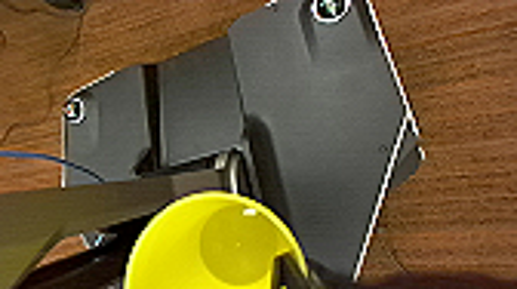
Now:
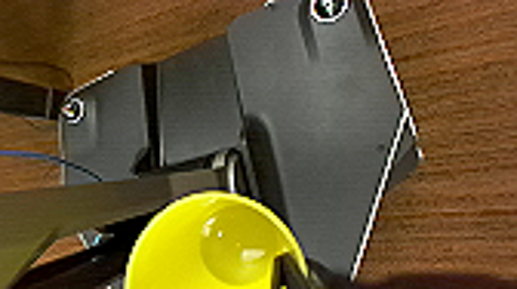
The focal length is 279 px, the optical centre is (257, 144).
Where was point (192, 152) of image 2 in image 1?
[194, 152]
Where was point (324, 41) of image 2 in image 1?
[326, 41]
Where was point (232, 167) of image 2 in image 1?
[235, 167]
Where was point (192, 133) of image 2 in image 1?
[194, 133]
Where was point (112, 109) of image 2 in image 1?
[114, 109]
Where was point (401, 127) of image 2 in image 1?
[404, 125]
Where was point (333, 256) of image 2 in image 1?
[334, 256]
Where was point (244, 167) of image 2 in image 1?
[247, 167]
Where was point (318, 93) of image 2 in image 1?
[320, 93]
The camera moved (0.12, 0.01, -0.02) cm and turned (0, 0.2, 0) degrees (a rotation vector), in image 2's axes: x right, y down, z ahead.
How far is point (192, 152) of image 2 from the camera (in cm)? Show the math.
Same point in image 1: (194, 152)
Lens distortion: small
Without the rotation = (194, 152) rotated by (0, -0.2, 0) degrees = (193, 152)
Parallax in x = 193 - 192 = 1 px, too small to triangulate
Depth by eye: about 51.7 cm
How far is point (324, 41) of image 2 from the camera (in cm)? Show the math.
Same point in image 1: (326, 41)
Lens distortion: small
Without the rotation = (326, 41) rotated by (0, -0.2, 0) degrees = (325, 41)
Parallax in x = 325 - 324 = 1 px, too small to triangulate
Depth by eye: about 43.8 cm
